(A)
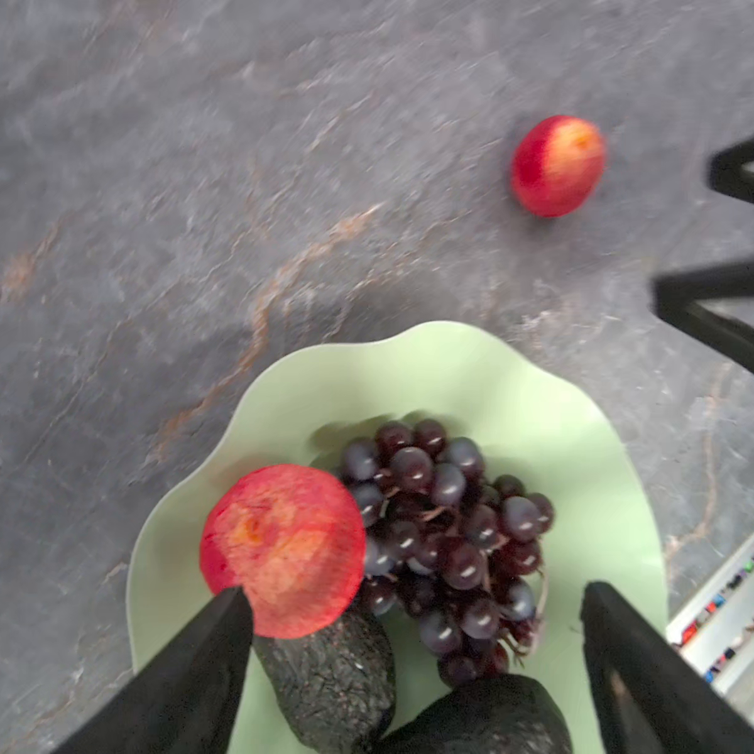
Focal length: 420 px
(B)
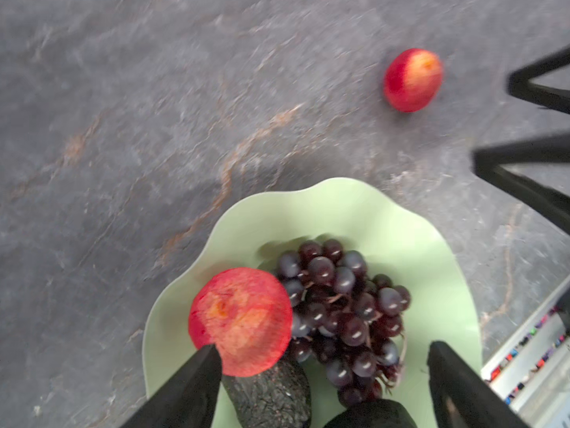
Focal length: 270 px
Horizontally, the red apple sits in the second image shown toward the right.
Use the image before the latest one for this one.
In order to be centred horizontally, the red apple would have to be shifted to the left.
